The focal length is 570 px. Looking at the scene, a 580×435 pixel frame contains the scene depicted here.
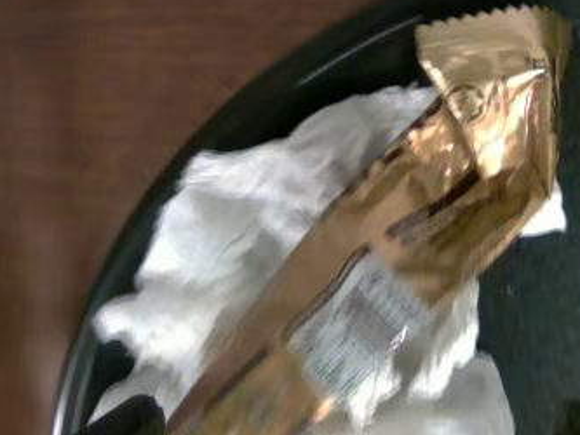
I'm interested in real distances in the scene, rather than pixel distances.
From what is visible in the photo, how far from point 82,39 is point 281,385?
0.418ft

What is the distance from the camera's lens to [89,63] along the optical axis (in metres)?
0.19

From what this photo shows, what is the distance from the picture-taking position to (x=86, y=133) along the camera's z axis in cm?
19.1

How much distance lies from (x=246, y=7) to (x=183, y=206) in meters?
0.06

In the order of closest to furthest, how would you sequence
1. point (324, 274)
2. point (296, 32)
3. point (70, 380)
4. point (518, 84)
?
point (518, 84)
point (324, 274)
point (296, 32)
point (70, 380)

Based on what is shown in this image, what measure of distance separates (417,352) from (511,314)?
3.3 centimetres

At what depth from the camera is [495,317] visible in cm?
14.6

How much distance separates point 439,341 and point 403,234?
27mm

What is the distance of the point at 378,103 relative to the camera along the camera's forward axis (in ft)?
0.44

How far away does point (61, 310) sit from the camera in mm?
206

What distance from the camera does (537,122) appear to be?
0.364 feet

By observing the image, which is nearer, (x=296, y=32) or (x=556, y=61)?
(x=556, y=61)

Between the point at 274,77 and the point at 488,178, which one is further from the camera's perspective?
the point at 274,77

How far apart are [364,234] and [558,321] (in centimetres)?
5.8

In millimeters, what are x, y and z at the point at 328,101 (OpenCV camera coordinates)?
(10, -29, 140)

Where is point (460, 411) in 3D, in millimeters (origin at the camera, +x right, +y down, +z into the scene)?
(40, 45, 128)

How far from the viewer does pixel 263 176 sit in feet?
0.45

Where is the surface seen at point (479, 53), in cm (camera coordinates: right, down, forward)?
(3.8, -3.3, 11.0)

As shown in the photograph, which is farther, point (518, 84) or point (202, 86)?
point (202, 86)

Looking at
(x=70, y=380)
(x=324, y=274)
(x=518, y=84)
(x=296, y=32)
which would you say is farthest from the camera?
(x=70, y=380)

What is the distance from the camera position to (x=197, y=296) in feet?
0.49

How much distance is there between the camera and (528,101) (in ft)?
0.36
